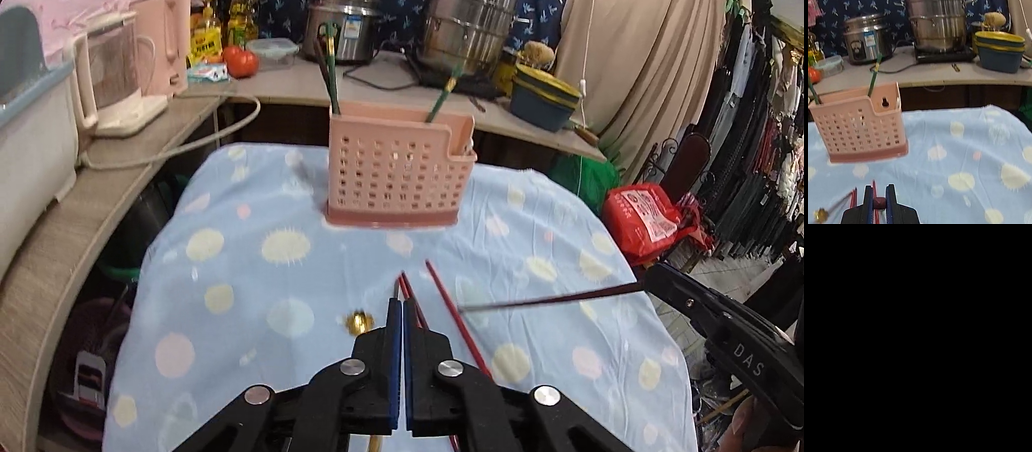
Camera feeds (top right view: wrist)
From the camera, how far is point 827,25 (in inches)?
45.83

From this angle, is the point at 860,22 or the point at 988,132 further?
the point at 860,22

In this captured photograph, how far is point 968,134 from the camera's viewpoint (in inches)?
17.55

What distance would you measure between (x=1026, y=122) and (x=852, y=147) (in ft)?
2.784

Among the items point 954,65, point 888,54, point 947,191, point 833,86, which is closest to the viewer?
point 947,191

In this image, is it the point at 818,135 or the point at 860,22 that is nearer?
the point at 818,135

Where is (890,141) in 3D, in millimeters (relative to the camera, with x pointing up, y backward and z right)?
(-61, -408, -62)

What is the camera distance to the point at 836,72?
3.068 ft

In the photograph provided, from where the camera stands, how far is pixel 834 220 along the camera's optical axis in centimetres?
28.3

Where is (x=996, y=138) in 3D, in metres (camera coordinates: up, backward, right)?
(-0.052, -0.425, 0.174)

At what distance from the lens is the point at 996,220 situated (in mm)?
263

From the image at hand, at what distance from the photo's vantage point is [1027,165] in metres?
0.357

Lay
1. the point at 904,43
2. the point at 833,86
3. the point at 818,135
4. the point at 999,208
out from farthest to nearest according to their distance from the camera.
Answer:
the point at 904,43 > the point at 833,86 > the point at 818,135 > the point at 999,208

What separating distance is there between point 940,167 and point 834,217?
0.223m

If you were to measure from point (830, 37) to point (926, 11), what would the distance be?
0.778 meters

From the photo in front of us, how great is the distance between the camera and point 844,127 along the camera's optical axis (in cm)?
38.3

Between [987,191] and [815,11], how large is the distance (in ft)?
4.305

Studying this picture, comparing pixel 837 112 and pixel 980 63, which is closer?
pixel 837 112

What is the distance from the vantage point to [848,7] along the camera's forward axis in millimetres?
1099

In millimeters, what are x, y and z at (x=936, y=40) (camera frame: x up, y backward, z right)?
(322, -863, 85)

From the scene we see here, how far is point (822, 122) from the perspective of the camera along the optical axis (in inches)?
14.87

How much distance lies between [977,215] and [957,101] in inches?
25.65

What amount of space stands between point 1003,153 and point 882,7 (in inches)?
43.39
